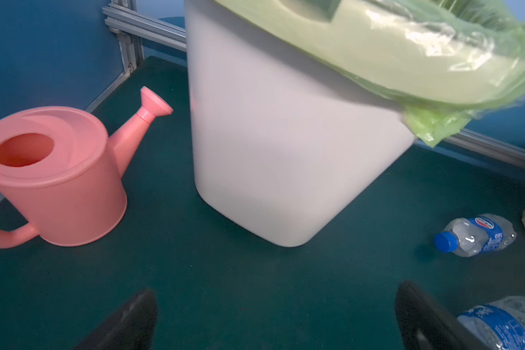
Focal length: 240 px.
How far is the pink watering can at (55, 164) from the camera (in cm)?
24.0
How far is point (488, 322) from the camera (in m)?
0.295
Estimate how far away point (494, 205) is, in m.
0.554
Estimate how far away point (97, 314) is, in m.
0.242
